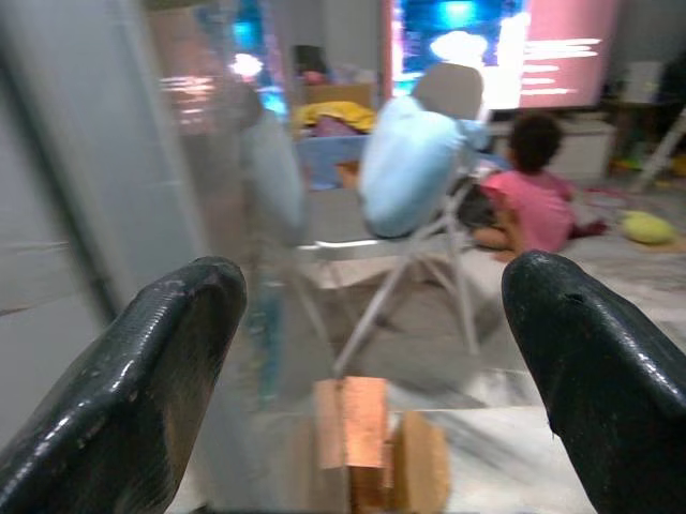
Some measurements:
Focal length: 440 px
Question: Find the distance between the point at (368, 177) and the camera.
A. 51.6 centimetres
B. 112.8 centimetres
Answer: B

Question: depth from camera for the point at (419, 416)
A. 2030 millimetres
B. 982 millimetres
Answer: B

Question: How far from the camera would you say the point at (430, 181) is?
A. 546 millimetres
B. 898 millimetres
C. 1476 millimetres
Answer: B

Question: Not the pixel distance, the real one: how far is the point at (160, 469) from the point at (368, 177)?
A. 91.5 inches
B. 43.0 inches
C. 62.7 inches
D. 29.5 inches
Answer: B

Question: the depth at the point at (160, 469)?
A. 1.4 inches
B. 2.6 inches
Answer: B

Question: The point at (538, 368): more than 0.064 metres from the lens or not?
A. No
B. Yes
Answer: B

